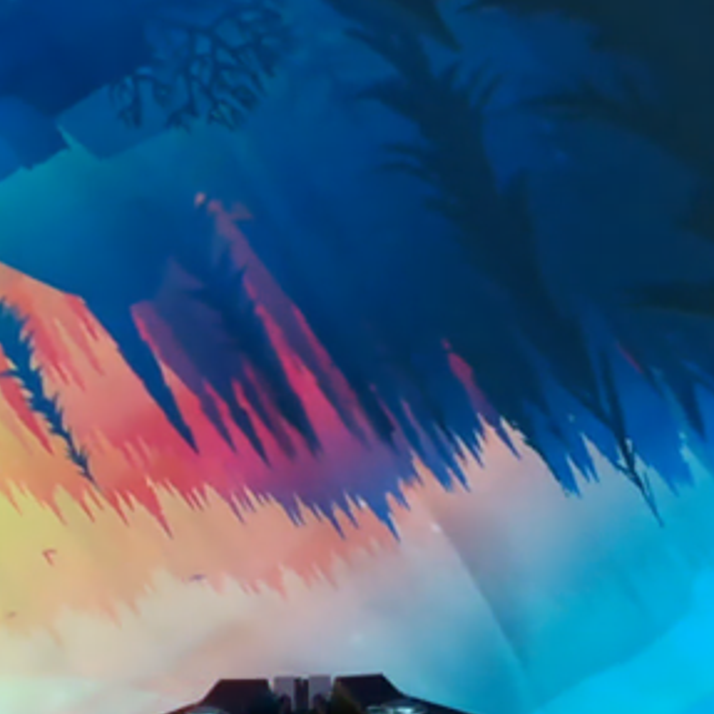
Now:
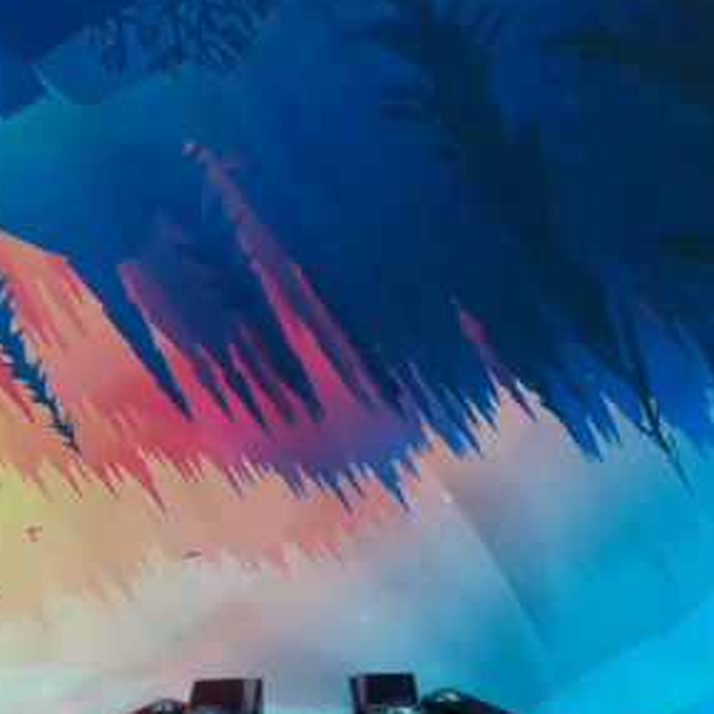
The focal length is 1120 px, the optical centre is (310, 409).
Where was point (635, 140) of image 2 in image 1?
[616, 197]
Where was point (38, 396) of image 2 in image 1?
[55, 429]
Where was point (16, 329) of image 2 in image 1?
[35, 366]
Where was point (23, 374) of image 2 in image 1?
[42, 408]
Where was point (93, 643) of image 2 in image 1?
[102, 658]
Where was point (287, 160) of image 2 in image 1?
[290, 211]
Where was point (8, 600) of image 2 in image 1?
[24, 617]
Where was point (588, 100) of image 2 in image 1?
[573, 159]
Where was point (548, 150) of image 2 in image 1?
[535, 205]
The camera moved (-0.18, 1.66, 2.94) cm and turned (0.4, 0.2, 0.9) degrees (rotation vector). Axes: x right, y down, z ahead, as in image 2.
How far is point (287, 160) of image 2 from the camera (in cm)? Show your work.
Same point in image 1: (290, 211)
Lens distortion: small
Corrected for the turn = (290, 211) rotated by (-0.4, -0.2, -0.9) degrees = (283, 219)
Shift in y = 219 - 160 = 59 px
Pixels from centre = 219 - 409 = -190 px
Depth = (focal length * move down - pixels from centre * move ahead) / shift = (1120 * 1.66 - (-190) * 2.94) / 59 = (1859.2 - (-558.6)) / 59 = 2417.8 / 59 = 41.0 cm
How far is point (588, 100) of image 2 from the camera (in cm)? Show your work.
Same point in image 1: (573, 159)
Lens distortion: small
Corrected for the turn = (573, 159) rotated by (-0.4, -0.2, -0.9) degrees = (565, 163)
Shift in y = 163 - 100 = 63 px
Pixels from centre = 163 - 409 = -246 px
Depth = (focal length * move down - pixels from centre * move ahead) / shift = (1120 * 1.66 - (-246) * 2.94) / 63 = (1859.2 - (-723.24)) / 63 = 2582.44 / 63 = 41.0 cm
